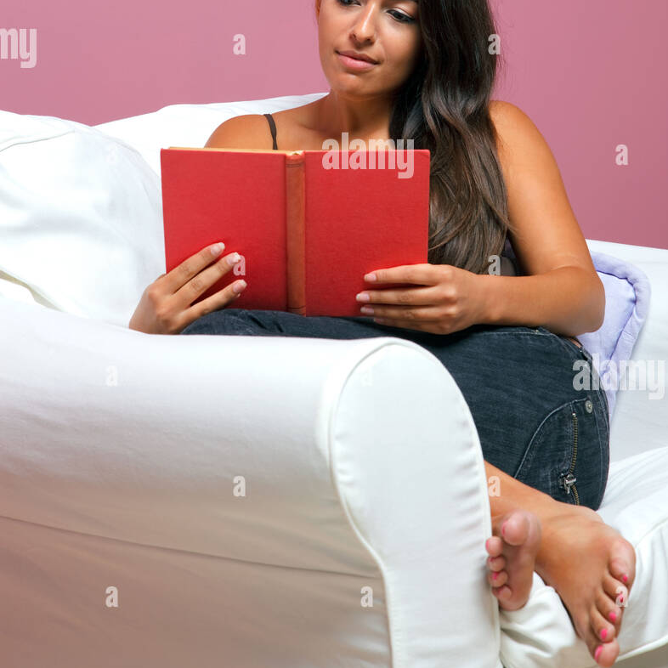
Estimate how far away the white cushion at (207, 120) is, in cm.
180.4
